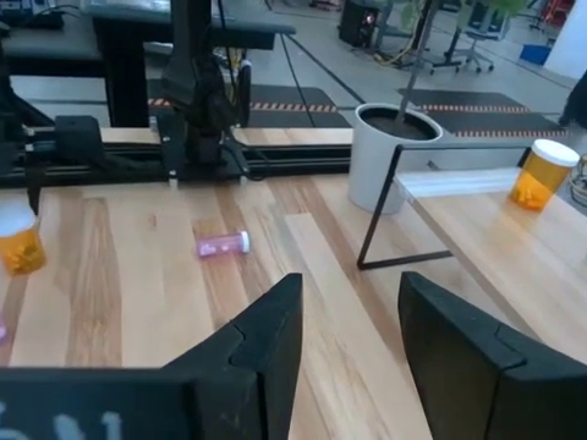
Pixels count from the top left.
In this picture, the orange bottle near x=12, y=238 is left of the gripper or right? Return JSON.
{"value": "left"}
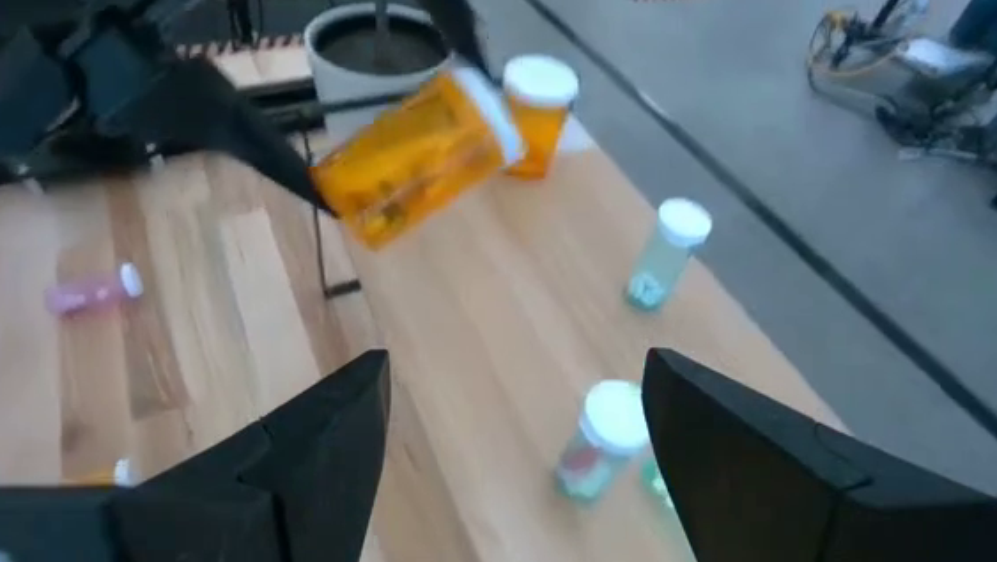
In this picture, the upright orange bottle near x=539, y=114 is left of the gripper or right? Return JSON.
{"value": "right"}
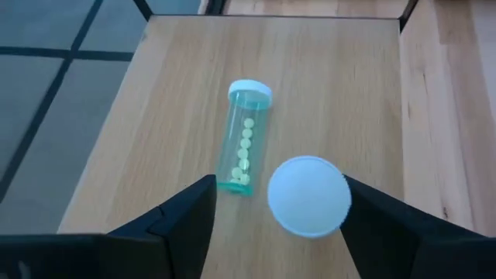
In this picture, the teal bottle near x=244, y=139 is left of the gripper or right? Return JSON.
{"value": "left"}
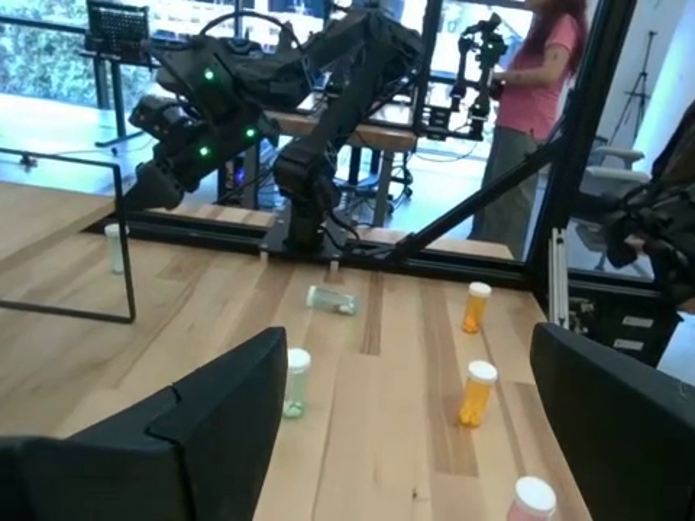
In this picture, the pink bottle near x=533, y=498 is left of the gripper or right? Return JSON.
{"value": "right"}
